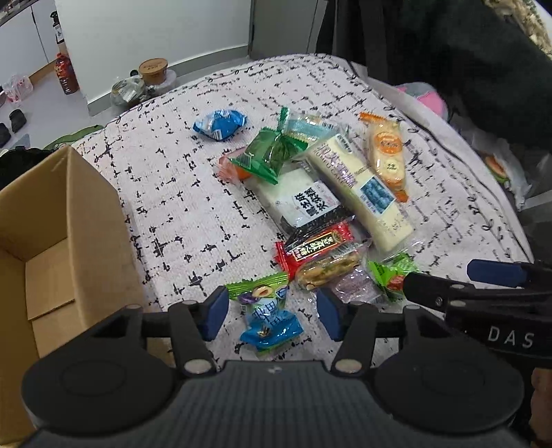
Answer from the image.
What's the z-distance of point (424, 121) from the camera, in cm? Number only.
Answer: 29.7
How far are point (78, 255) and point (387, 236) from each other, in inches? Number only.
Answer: 9.1
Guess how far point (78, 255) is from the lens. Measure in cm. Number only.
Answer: 11.4
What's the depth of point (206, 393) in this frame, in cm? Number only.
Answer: 4.9
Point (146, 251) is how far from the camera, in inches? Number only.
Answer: 8.5
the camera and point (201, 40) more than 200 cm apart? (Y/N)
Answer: N
